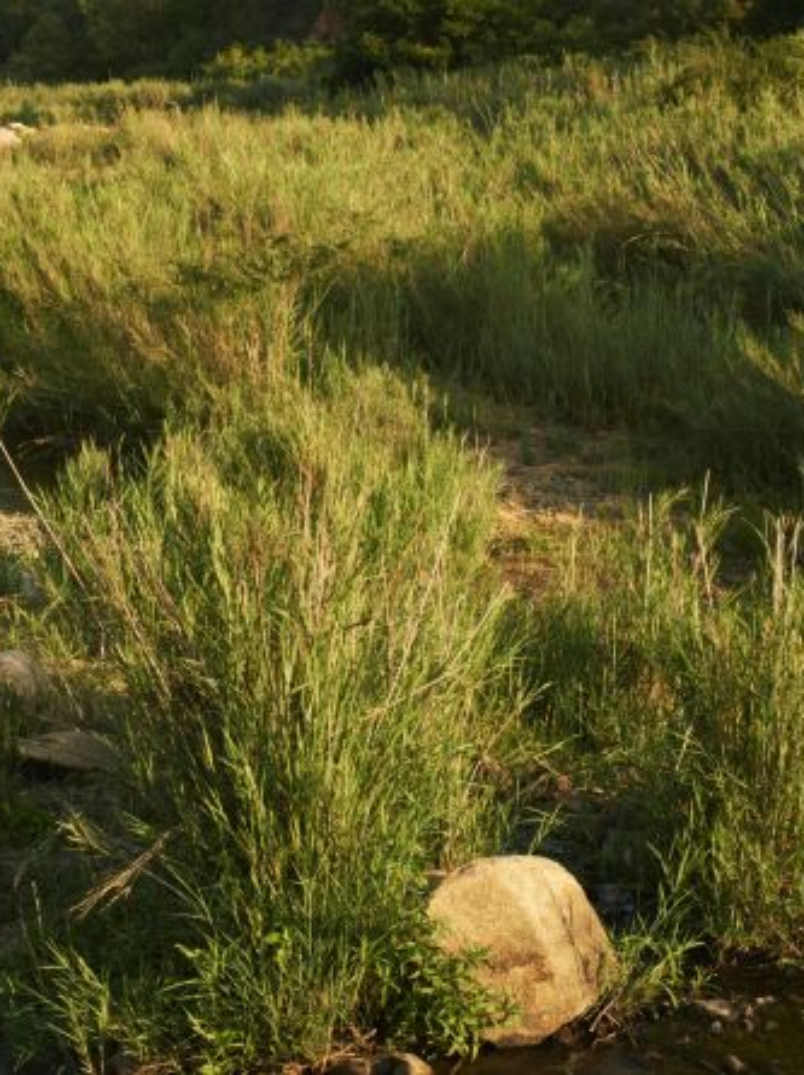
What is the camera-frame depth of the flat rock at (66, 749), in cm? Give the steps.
Edge pixels: (17, 740), (119, 758)
Real span across the view: about 28.9 cm
Apparent span = sqrt((119 - 17)^2 + (758 - 740)^2) = 104 px
Focal length: about 1860 px
Depth = focal length * real span / apparent span = 1860 * 28.9 / 104 = 516.9 cm
